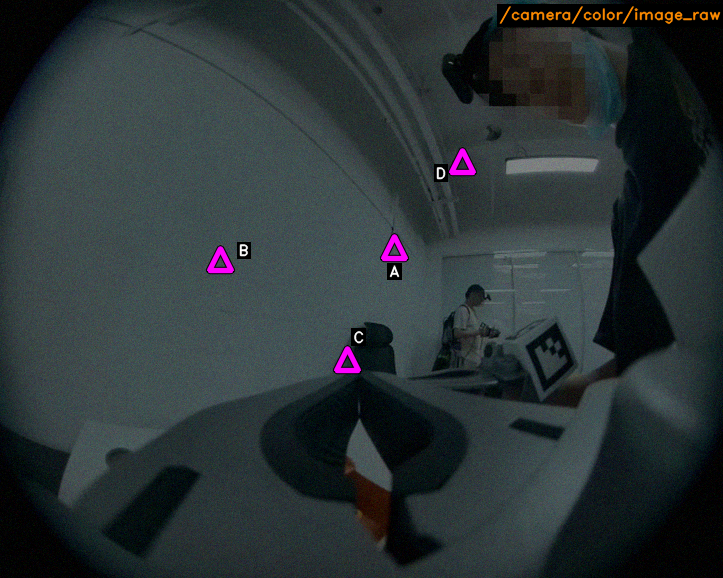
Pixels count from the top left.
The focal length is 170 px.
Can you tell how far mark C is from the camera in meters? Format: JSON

{"result_m": 1.10}

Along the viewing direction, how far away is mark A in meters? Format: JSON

{"result_m": 1.76}

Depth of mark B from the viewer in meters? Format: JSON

{"result_m": 0.53}

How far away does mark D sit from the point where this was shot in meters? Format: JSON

{"result_m": 2.06}

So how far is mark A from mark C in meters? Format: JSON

{"result_m": 1.22}

